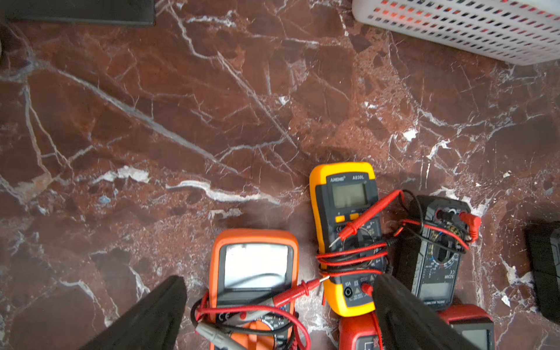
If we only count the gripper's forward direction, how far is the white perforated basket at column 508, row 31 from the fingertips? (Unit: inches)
7.9 inches.

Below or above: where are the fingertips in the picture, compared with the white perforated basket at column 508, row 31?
Below.

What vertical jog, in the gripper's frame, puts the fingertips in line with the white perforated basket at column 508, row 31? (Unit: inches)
Up: 4.8 inches.

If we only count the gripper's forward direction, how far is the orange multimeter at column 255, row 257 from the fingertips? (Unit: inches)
2.6 inches.

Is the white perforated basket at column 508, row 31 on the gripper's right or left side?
Right.

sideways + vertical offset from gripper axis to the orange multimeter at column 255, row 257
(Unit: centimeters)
Left: 2.1 centimeters, down: 5.6 centimeters.

